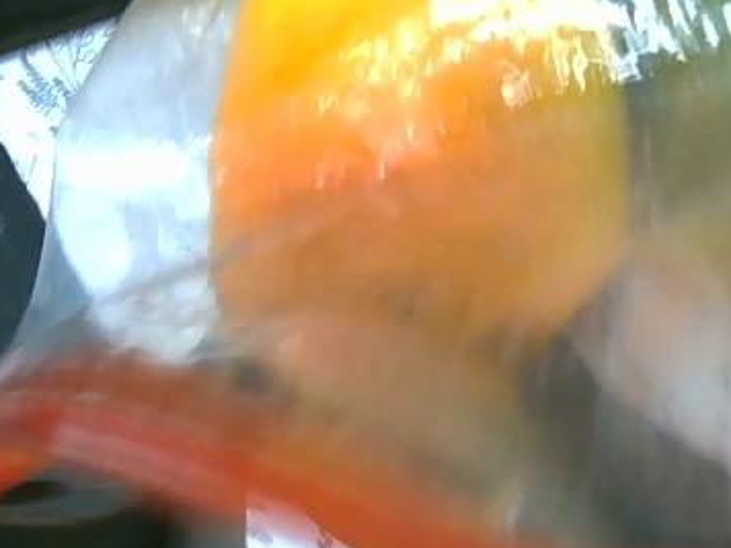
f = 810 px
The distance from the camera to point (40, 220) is 23cm.
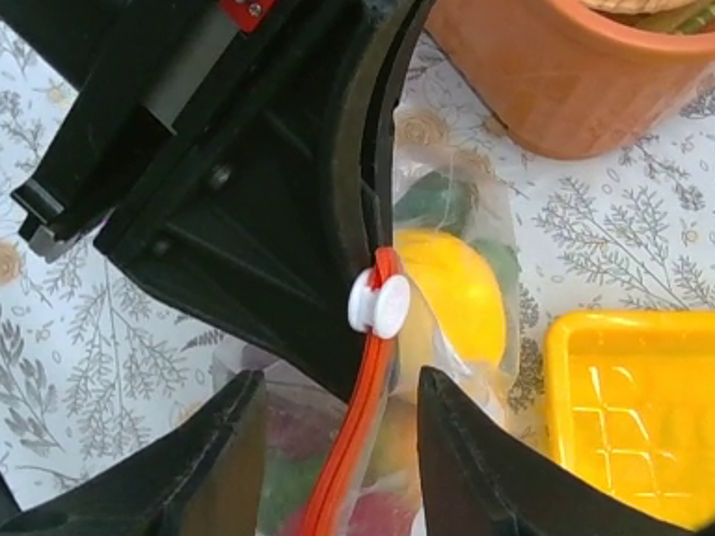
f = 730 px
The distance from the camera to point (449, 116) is 50cm.
